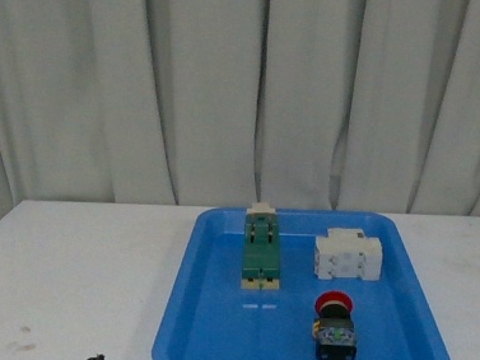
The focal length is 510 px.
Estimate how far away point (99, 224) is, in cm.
71.3
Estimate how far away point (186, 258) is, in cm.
57.0
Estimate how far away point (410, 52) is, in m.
0.607
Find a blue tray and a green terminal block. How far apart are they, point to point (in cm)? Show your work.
Blue tray: at (224, 333), depth ≈ 51.1 cm
Green terminal block: at (260, 247), depth ≈ 60.0 cm
Difference in the image plane ≈ 9.5 cm
Depth difference = 60.0 − 51.1 = 8.9 cm
Distance = √(difference in the image plane² + depth difference²) = √(9.5² + 8.9²) = 13.0 cm
